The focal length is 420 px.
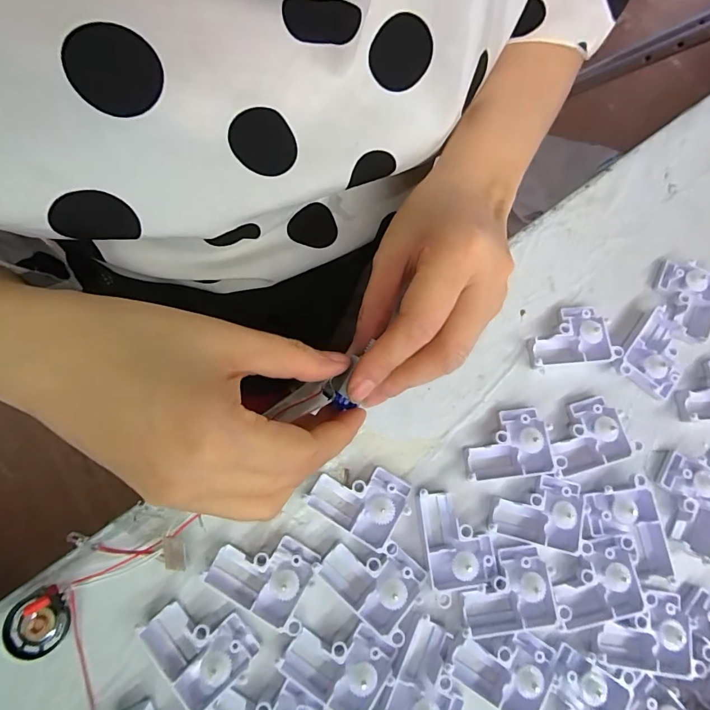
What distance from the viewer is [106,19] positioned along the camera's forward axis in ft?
0.471

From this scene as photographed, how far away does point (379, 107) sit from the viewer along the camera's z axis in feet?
0.716

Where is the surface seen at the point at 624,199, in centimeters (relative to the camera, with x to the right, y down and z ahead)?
(18.3, -10.5, 28.6)

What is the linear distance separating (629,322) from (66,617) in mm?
343

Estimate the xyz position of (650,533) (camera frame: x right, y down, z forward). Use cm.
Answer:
(15.9, 9.6, 22.7)

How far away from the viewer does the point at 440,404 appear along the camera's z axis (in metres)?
0.240

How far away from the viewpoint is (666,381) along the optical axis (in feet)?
0.810

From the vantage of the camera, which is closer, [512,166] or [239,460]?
[239,460]

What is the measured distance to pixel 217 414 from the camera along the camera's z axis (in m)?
0.144

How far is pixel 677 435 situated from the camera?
0.248 meters

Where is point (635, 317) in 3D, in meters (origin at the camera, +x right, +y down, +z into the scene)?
(0.176, -0.023, 0.265)

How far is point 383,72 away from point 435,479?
21.2 centimetres

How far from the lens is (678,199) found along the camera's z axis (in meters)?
0.290

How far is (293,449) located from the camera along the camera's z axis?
16.0 centimetres

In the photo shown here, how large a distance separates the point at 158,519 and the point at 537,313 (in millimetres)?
243

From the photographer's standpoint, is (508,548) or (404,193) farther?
(404,193)

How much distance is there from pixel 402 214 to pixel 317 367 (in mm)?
97

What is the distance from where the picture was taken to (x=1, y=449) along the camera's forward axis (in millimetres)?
915

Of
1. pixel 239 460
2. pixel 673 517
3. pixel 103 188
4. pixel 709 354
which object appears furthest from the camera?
pixel 709 354

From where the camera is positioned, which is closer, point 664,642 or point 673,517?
point 664,642

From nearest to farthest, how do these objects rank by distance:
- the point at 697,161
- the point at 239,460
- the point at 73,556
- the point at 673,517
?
the point at 239,460
the point at 73,556
the point at 673,517
the point at 697,161

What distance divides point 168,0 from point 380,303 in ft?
0.464

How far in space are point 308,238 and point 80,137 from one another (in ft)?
0.415
